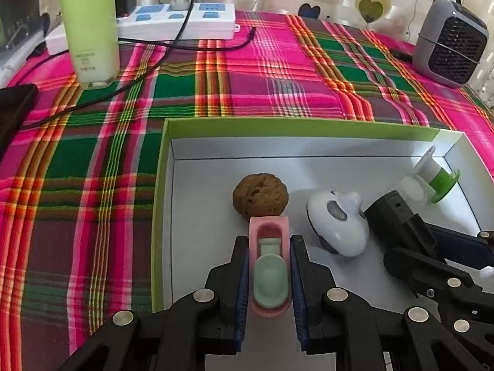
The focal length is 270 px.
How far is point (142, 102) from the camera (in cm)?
19.2
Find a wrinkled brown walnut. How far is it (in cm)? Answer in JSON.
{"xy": [260, 193], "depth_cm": 13.5}
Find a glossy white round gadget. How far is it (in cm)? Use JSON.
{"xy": [336, 220], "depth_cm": 13.1}
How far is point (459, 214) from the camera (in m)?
0.18
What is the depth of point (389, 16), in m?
0.41
